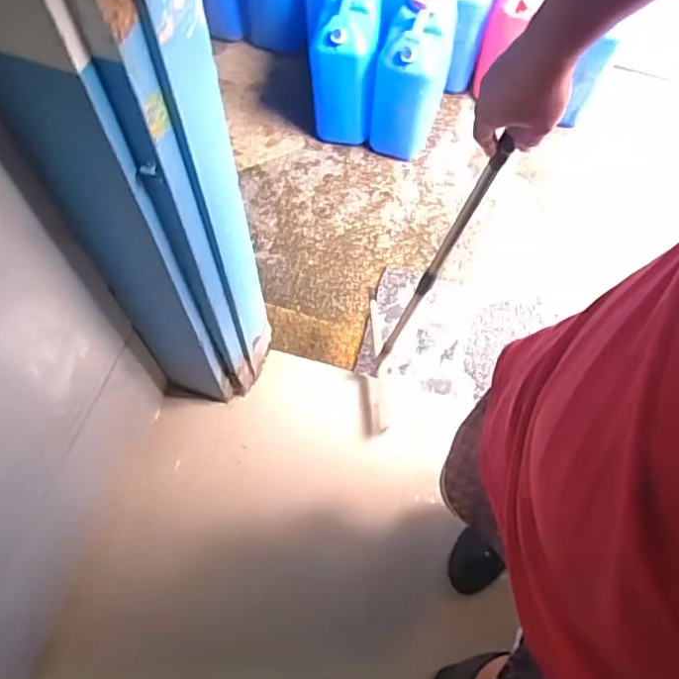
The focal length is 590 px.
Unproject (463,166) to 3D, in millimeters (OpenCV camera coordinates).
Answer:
(392, -544, 1823)

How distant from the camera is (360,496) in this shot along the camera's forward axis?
1.299 m

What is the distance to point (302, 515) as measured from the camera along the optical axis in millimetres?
1308

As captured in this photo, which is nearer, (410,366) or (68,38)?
(68,38)

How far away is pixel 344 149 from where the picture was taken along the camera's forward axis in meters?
1.847

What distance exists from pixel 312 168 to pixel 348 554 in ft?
3.753

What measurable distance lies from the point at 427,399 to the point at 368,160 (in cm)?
86.4

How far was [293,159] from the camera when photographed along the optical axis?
1.852 metres

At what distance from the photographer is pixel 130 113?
1.994 feet

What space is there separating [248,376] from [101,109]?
77.8 cm

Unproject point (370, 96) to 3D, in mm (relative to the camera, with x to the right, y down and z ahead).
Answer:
(89, -691, 1645)

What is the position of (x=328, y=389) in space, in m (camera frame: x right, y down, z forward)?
(-0.025, 0.113, 1.367)

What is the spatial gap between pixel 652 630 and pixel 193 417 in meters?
1.102

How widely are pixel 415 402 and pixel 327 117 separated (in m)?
0.951

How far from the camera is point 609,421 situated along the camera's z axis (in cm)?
31.6

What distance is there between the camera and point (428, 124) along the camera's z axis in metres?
1.734

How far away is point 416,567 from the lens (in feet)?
4.222

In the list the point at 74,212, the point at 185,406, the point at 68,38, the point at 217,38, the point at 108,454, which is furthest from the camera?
the point at 217,38

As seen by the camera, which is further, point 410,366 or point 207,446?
point 410,366

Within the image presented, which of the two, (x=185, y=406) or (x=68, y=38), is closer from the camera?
(x=68, y=38)

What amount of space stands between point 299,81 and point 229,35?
319 mm

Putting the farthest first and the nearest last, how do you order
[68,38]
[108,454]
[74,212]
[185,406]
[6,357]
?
[185,406], [108,454], [6,357], [74,212], [68,38]

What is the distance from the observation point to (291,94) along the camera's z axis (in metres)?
1.970
